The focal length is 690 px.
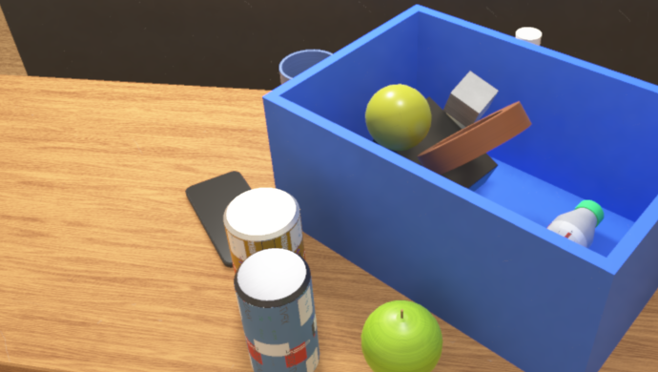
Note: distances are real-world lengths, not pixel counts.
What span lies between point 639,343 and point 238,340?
38.7 cm

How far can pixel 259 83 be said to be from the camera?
4.158 ft

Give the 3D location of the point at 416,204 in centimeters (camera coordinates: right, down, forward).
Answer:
(7.9, 1.7, 62.4)

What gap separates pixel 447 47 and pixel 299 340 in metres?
0.41

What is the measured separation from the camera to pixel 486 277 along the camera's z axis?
60.8 centimetres

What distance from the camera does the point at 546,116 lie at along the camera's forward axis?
78.4 cm

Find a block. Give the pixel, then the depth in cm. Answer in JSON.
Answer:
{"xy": [469, 99], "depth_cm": 72.1}

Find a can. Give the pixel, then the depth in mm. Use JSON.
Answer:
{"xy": [278, 316], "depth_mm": 575}

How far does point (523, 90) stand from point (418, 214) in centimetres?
25.1

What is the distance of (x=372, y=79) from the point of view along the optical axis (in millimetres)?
823

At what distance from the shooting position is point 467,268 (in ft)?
2.04

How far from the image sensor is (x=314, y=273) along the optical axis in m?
0.75

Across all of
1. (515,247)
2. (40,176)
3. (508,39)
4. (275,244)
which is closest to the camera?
(515,247)

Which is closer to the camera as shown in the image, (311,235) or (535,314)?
(535,314)

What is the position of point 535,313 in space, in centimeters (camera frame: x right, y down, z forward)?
(17.6, 10.8, 58.8)

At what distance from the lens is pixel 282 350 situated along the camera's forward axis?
60.6 cm

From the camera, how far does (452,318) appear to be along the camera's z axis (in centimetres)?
67.9

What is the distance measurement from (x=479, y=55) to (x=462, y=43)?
0.082ft
